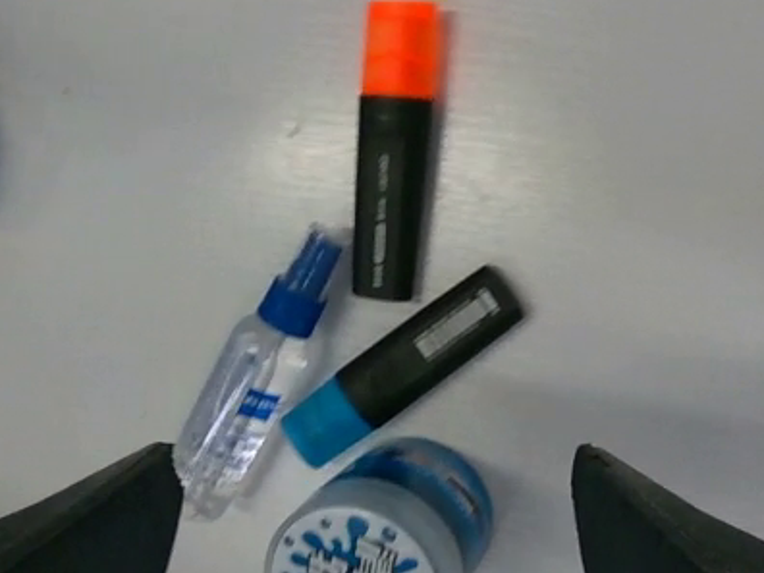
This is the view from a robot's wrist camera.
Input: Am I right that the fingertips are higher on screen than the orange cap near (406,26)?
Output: Nope.
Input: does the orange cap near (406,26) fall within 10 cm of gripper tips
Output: Nope
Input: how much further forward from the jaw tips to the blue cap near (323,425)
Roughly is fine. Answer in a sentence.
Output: Only counting the approach direction, the blue cap near (323,425) is forward of the fingertip plane by 0.09 m.
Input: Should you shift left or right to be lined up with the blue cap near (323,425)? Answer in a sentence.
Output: To grasp the blue cap near (323,425), the jaws have to slide left.
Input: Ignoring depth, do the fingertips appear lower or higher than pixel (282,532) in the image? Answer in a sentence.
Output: The fingertips are higher in the image.
